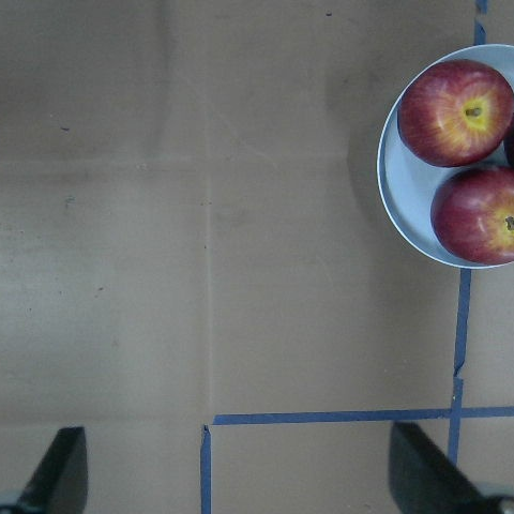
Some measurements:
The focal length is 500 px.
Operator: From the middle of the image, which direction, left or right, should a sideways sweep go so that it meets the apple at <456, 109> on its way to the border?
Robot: right
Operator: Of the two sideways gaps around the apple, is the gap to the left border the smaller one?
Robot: no
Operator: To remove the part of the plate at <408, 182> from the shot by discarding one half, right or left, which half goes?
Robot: right
